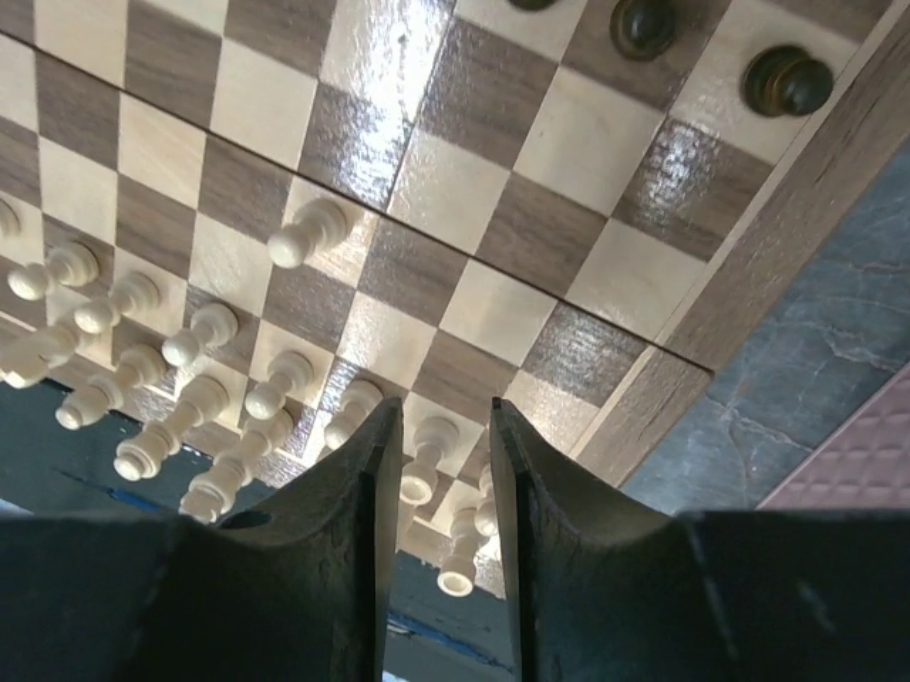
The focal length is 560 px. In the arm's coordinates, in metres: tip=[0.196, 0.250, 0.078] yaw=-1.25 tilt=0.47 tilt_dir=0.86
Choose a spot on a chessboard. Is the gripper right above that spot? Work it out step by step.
Chessboard: pixel (538, 188)
Going straight down, the gripper lands at: (476, 338)
Offset right in the picture: about 0.017 m
Offset up in the picture: about 0.051 m
Picture right, in the arm's axes = (cos(yaw), sin(yaw)) = (cos(-1.25), sin(-1.25)) = (0.315, -0.949)
Picture up, in the arm's axes = (-sin(yaw), cos(yaw)) = (0.949, 0.315)
Move = offset right * picture right + offset up * picture up = 0.017 * (0.315, -0.949) + 0.051 * (0.949, 0.315) = (0.054, 0.000) m
Target = tip + move = (0.196, 0.250) + (0.054, 0.000) = (0.250, 0.250) m
Length of the move = sqrt(0.054^2 + 0.000^2) = 0.054 m
Lined up (within 0.02 m)? 0.054 >= 0.02, so no
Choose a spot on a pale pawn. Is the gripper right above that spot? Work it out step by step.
Pale pawn: pixel (213, 323)
Going straight down, the gripper lands at: (476, 338)
Offset right in the picture: about -0.095 m
Offset up in the picture: about -0.001 m
Picture right, in the arm's axes = (cos(yaw), sin(yaw)) = (cos(-1.25), sin(-1.25)) = (0.315, -0.949)
Picture up, in the arm's axes = (-sin(yaw), cos(yaw)) = (0.949, 0.315)
Move = offset right * picture right + offset up * picture up = -0.095 * (0.315, -0.949) + (-0.001) * (0.949, 0.315) = (-0.031, 0.090) m
Target = tip + move = (0.196, 0.250) + (-0.031, 0.090) = (0.165, 0.340) m
Length of the move = sqrt((-0.031)^2 + 0.090^2) = 0.095 m
Lined up (within 0.02 m)? 0.095 >= 0.02, so no
